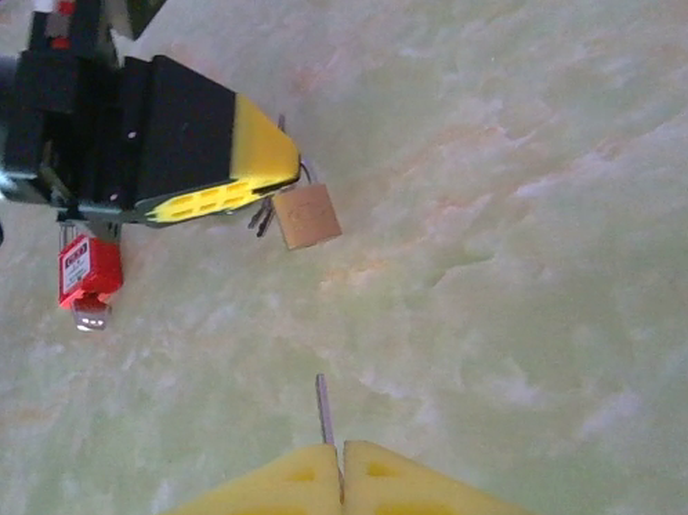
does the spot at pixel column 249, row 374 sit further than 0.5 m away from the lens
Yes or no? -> No
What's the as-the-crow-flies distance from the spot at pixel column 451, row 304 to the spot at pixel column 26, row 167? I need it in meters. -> ~0.159 m
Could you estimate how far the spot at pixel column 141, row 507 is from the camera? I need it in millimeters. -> ~268 mm
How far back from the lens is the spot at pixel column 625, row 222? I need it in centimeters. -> ~19.3 cm
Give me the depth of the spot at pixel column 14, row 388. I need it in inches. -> ~14.6 in
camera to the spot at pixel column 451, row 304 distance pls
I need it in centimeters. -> ~21.7 cm
